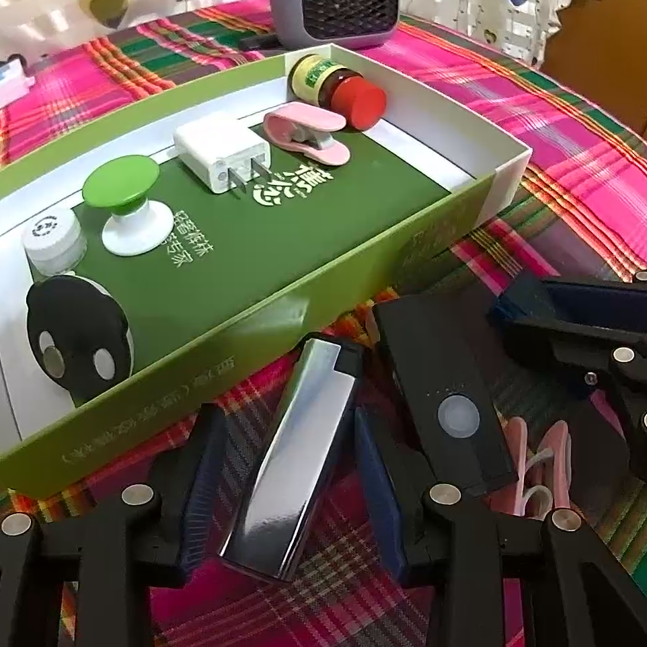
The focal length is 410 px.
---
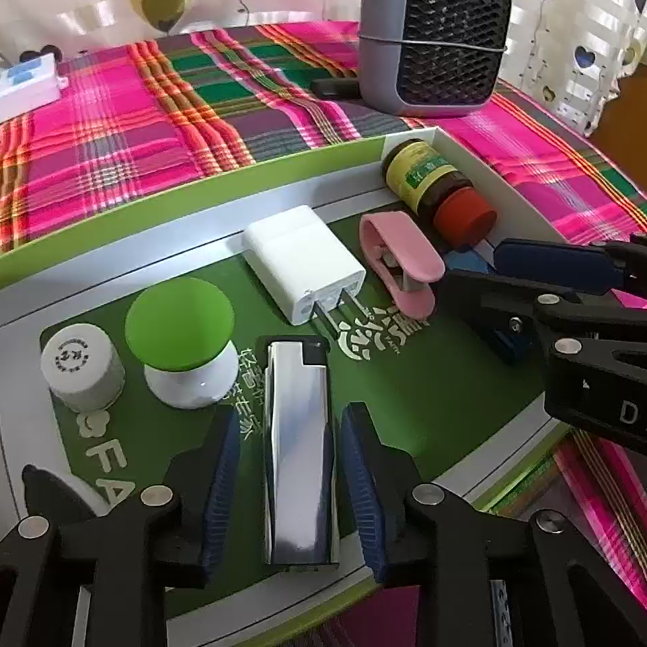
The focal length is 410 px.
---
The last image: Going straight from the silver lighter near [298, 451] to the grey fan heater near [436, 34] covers 25.2 cm.
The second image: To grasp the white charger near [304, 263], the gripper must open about 3.4 cm.
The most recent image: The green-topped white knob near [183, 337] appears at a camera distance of 11.7 cm.
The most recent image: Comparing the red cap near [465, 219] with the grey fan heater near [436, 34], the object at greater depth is the grey fan heater.
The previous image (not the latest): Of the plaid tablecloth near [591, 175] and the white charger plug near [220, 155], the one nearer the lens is the white charger plug.
